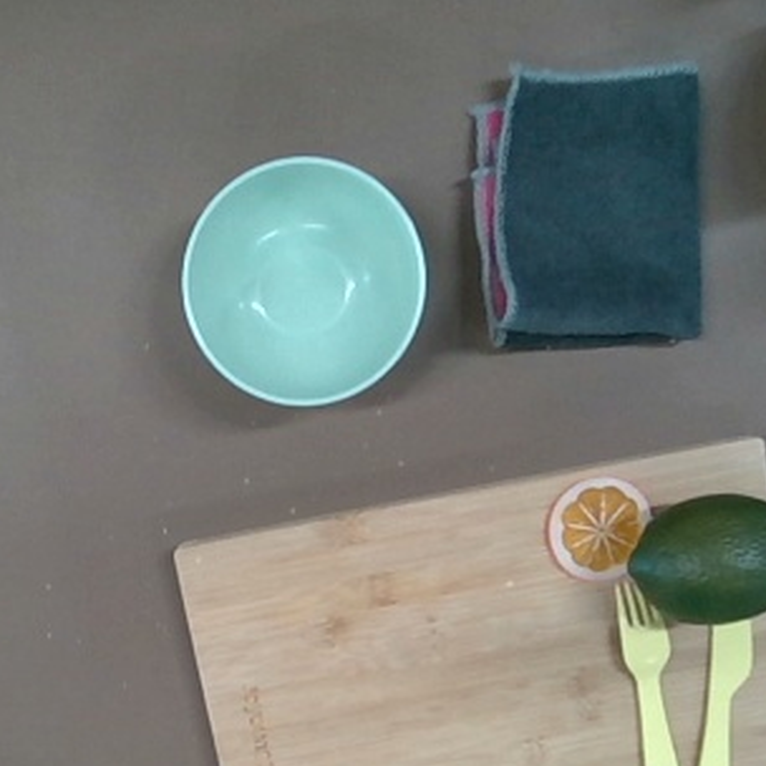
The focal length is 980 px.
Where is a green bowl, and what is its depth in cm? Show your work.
Location: (301, 268)
Edge pixels: (303, 157), (303, 404)
Span in the image = 404 - 157 = 247 px
Real span ~ 12.0 cm
Depth = focal length * real span / span in the image = 980 * 12.0 / 247 = 47.6 cm
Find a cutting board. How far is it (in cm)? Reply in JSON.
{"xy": [419, 694], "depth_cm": 55.6}
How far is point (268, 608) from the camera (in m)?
0.551
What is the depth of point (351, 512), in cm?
54.3
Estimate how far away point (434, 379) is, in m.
0.540
